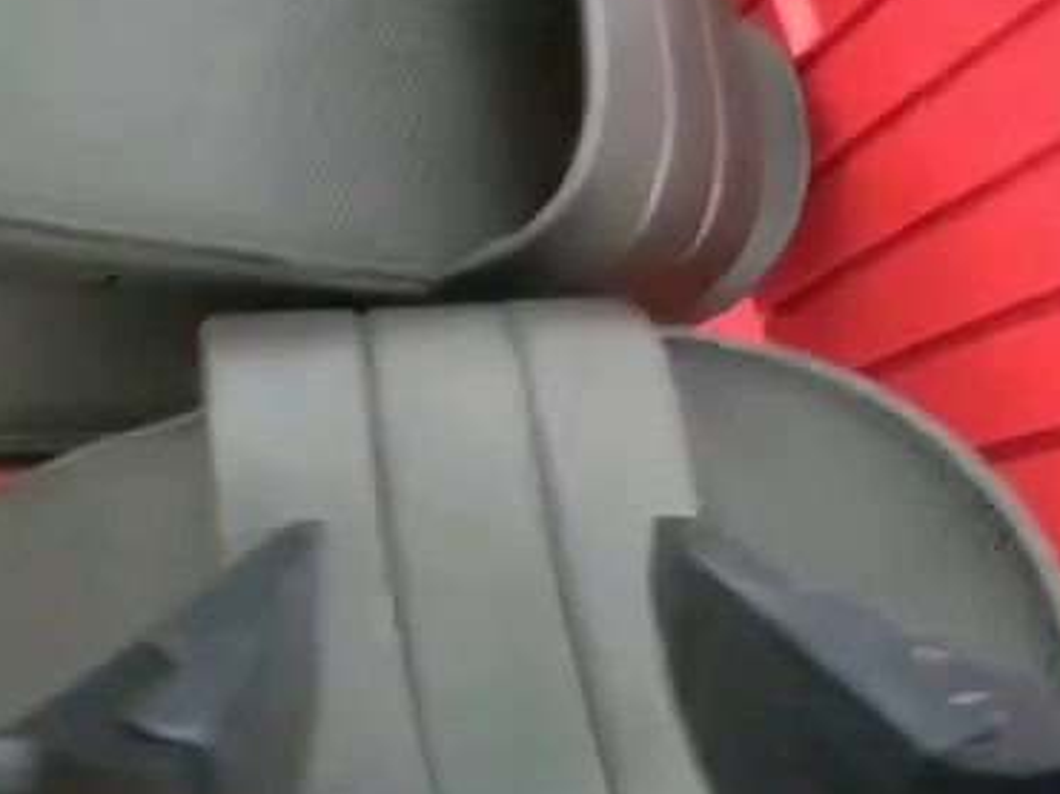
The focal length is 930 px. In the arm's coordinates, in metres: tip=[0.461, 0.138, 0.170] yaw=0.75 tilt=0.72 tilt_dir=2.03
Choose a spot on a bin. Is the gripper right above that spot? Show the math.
Bin: at (1038, 15)
Where the gripper would land: (429, 579)
Gap right in the image ≈ 0.152 m
Gap up in the image ≈ 0.136 m
Image right, in the arm's axes = (cos(yaw), sin(yaw)) = (cos(0.75), sin(0.75)) = (0.732, 0.682)
Image up, in the arm's axes = (-sin(yaw), cos(yaw)) = (-0.682, 0.732)
Move = gap right × image right + gap up × image up = 0.152 × (0.732, 0.682) + 0.136 × (-0.682, 0.732) = (0.019, 0.203) m
Goal = tip + move = (0.461, 0.138) + (0.019, 0.203) = (0.480, 0.341) m
Length of the move = √(0.019² + 0.203²) = 0.204 m
Lined up (within 0.02 m)? 0.204 ≥ 0.02, so no
